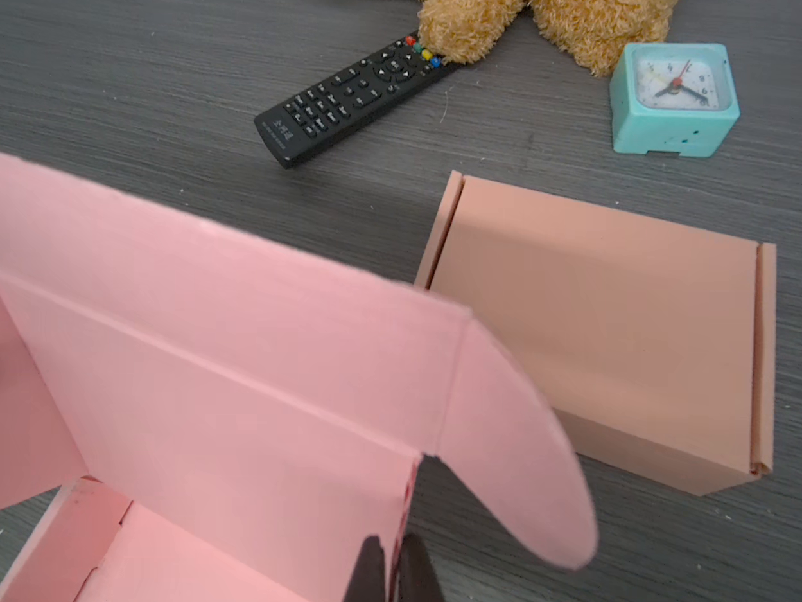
Turning the picture 90 degrees anticlockwise into portrait, which half would hold the pink paper box @ 230,387, the top or bottom?

Bottom

Shifting the gripper to the camera's right: is that moving closer to the black remote?

No

From the camera's view, which way should the gripper move to get away from the black remote: right or left?

Right

